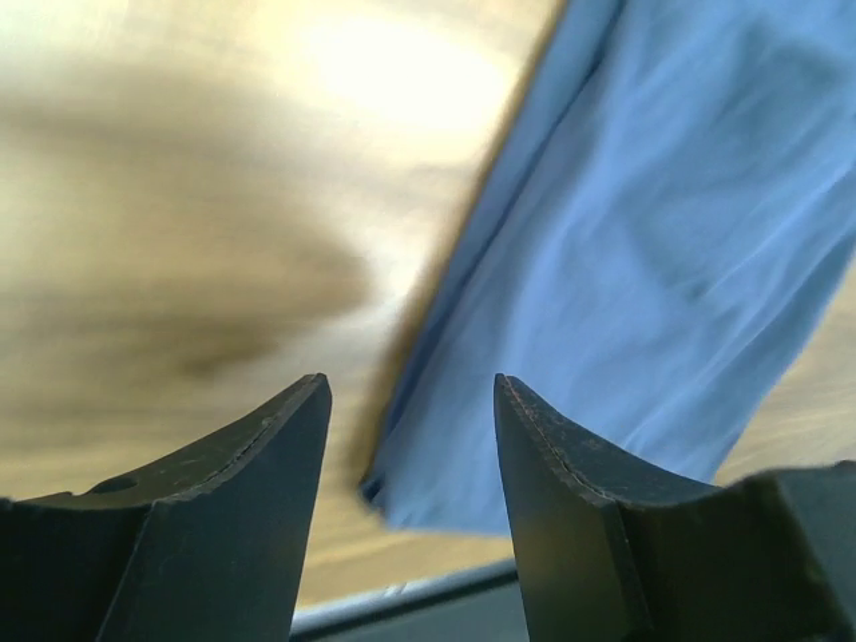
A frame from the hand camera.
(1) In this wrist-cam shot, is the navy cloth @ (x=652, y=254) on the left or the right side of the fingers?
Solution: Right.
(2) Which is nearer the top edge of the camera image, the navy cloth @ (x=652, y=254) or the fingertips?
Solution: The navy cloth @ (x=652, y=254).
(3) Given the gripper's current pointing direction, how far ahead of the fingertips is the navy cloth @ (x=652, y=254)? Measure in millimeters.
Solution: 77 millimeters.
